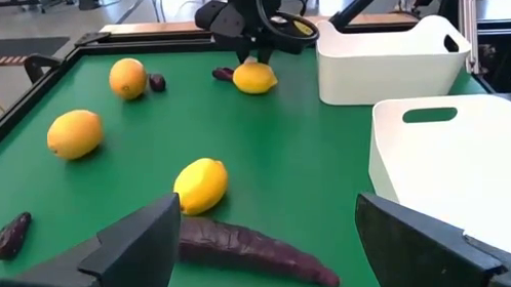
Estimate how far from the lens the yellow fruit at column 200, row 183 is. 34.0 centimetres
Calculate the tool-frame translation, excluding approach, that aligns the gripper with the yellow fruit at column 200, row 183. left 5.0 centimetres and down 8.7 centimetres
